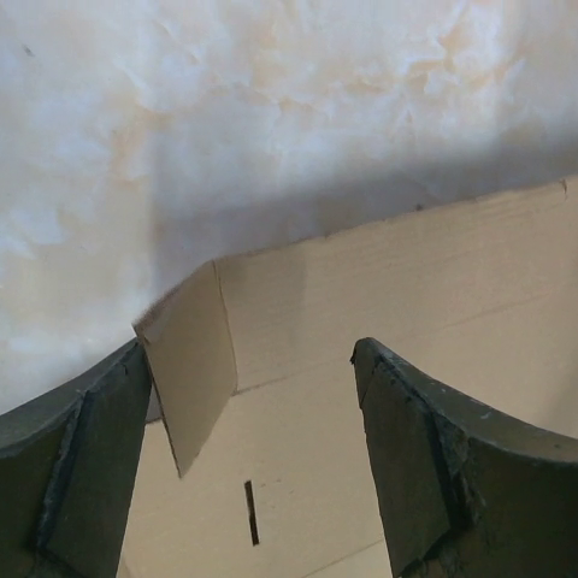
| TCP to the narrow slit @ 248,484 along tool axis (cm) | 0.6 |
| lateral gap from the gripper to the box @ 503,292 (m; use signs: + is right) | +0.151 |
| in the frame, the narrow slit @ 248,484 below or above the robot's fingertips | below |
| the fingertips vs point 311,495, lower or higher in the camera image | higher |
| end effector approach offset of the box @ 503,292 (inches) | 4.1 |
